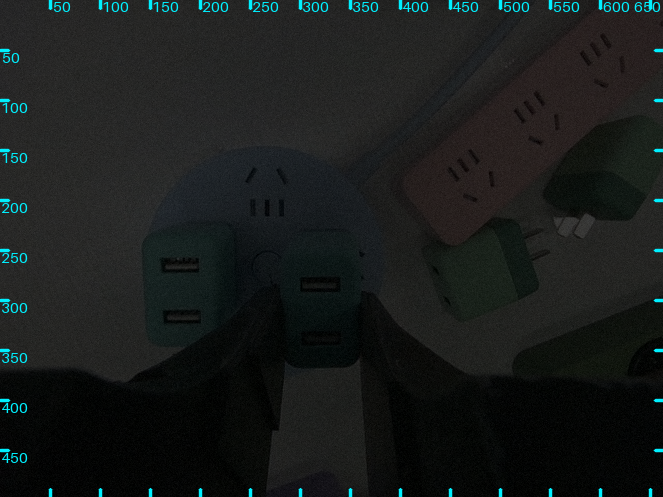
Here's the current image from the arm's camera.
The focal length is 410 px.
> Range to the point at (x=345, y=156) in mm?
approx. 209mm
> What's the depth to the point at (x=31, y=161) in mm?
approx. 192mm
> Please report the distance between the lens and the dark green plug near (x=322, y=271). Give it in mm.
approx. 125mm
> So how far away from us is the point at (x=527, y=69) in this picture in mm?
approx. 187mm
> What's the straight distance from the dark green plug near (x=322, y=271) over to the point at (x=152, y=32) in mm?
approx. 153mm
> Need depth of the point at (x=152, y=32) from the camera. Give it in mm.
approx. 191mm
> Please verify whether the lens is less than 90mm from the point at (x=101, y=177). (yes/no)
no
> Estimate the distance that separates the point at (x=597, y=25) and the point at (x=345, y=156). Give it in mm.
approx. 132mm
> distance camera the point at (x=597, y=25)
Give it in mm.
approx. 187mm
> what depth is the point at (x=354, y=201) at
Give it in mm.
approx. 184mm
